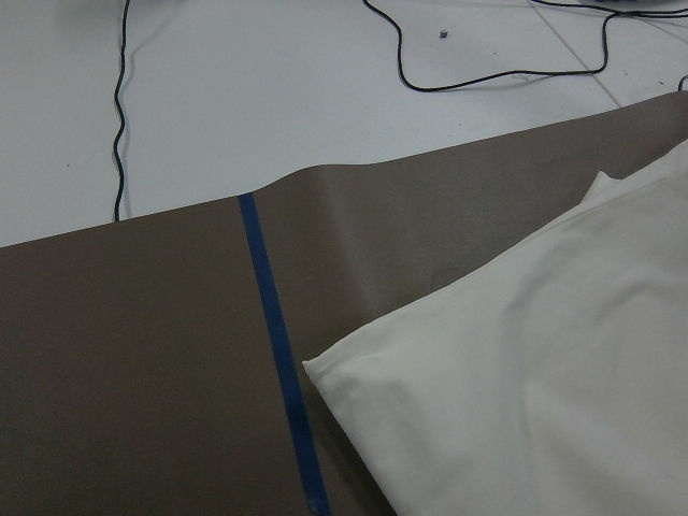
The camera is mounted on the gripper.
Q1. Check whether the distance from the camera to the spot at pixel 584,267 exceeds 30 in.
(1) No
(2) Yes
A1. (1) No

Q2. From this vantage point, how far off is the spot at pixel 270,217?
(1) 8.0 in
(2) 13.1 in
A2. (2) 13.1 in

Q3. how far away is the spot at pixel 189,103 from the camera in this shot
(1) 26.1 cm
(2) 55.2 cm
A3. (2) 55.2 cm

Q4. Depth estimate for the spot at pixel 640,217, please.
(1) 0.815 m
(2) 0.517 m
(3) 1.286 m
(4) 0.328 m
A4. (4) 0.328 m

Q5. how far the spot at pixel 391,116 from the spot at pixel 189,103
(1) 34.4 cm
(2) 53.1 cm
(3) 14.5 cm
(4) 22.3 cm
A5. (4) 22.3 cm

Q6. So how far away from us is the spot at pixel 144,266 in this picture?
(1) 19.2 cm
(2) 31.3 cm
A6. (2) 31.3 cm

